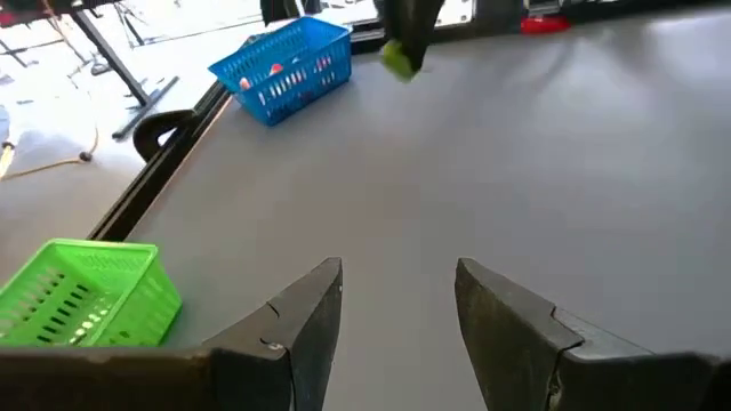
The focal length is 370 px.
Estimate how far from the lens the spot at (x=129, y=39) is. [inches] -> Somewhere near 132.4 in.
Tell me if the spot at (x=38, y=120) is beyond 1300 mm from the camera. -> yes
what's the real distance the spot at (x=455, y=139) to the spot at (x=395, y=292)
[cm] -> Roughly 16.2 cm.
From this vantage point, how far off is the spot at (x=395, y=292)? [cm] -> Looks like 25.0 cm.
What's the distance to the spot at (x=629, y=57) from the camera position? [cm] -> The depth is 36.0 cm.
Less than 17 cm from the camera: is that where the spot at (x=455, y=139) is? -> no
